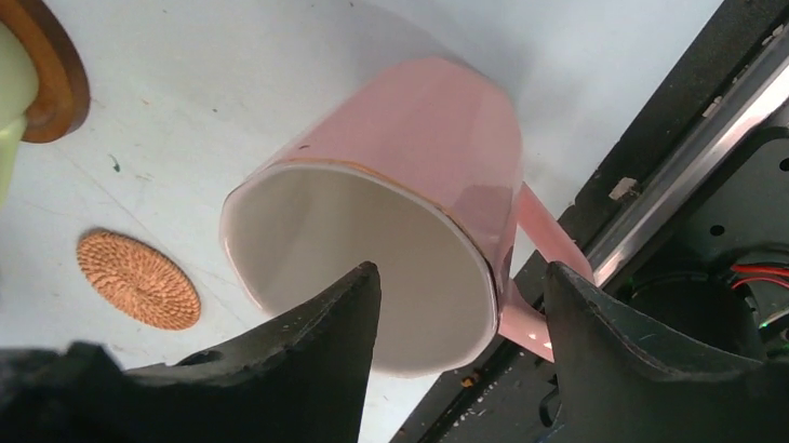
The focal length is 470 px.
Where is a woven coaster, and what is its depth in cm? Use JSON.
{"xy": [135, 278], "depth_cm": 34.8}
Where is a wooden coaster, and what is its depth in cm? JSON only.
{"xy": [58, 110], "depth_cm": 25.9}
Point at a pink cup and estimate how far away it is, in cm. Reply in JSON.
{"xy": [425, 160], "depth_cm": 12.2}
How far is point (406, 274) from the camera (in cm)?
16.4
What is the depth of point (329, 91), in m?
0.23
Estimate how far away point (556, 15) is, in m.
0.18
